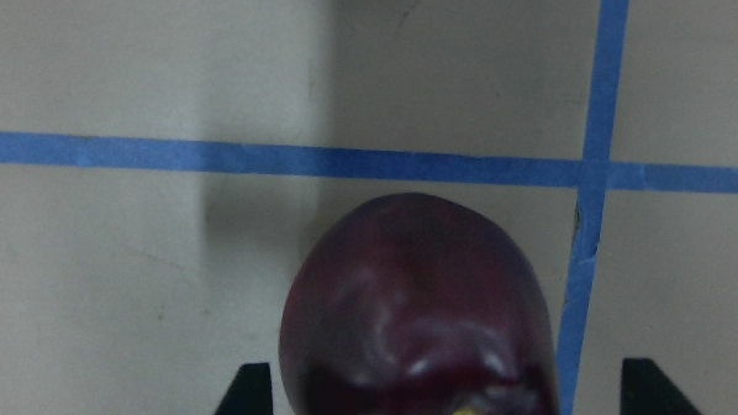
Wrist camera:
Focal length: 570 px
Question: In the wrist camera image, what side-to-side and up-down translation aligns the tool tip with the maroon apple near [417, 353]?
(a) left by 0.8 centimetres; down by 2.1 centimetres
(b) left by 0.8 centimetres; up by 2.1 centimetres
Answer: b

